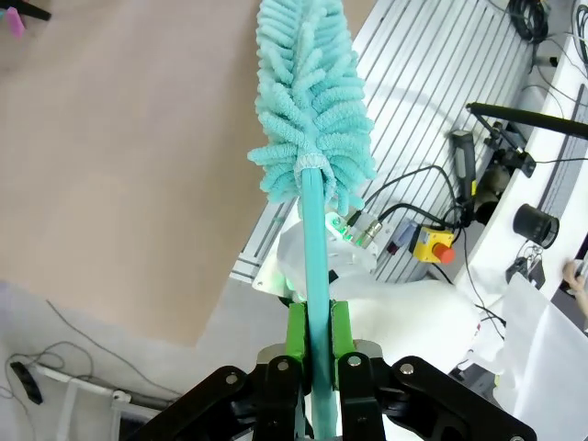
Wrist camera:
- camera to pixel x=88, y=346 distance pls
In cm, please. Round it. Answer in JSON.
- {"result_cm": 142}
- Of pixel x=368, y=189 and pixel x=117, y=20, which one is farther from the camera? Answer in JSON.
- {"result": "pixel x=368, y=189"}
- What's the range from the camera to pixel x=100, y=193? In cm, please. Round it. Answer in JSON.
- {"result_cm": 39}
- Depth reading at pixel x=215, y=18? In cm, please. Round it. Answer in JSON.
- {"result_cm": 35}
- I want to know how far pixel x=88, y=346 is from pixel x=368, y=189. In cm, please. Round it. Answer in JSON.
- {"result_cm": 161}
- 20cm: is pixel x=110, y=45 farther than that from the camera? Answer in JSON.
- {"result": true}
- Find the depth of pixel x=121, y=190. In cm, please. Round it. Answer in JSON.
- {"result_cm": 40}
